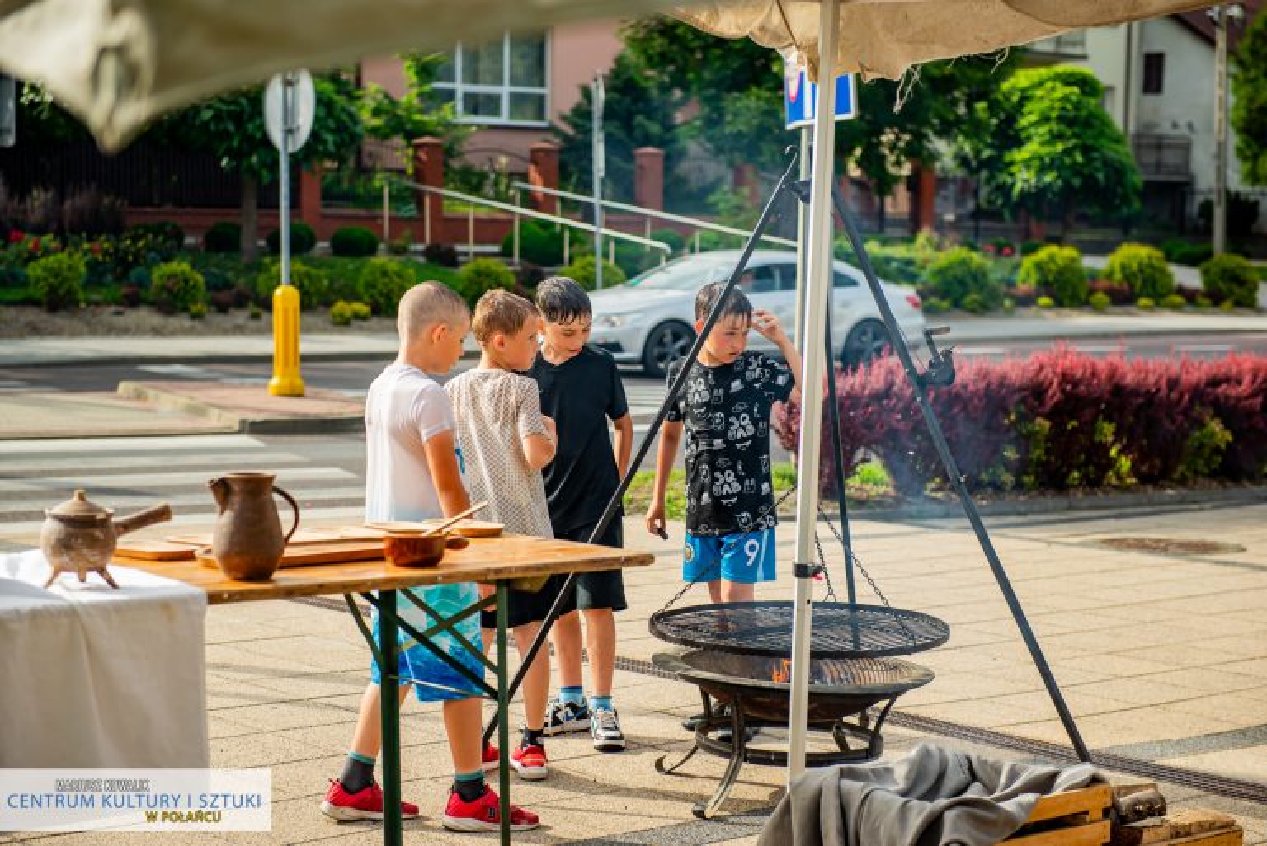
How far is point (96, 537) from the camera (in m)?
4.45
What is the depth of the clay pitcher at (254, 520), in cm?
460.2
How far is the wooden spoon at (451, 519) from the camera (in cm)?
507.2
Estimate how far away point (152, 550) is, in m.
4.95
